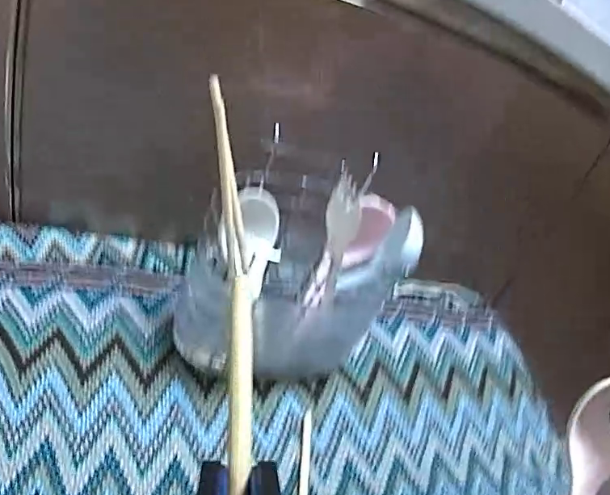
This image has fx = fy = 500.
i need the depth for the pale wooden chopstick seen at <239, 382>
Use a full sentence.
The camera is separated from the pale wooden chopstick seen at <239, 382> by 12.2 cm.
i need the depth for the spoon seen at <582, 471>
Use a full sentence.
The camera is separated from the spoon seen at <582, 471> by 19.2 cm.
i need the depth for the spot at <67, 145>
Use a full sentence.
The camera is separated from the spot at <67, 145> by 37.5 cm.
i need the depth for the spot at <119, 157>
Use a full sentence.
The camera is separated from the spot at <119, 157> by 39.5 cm.
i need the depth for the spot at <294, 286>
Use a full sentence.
The camera is separated from the spot at <294, 286> by 30.8 cm.
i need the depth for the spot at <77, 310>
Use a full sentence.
The camera is separated from the spot at <77, 310> by 35.3 cm.
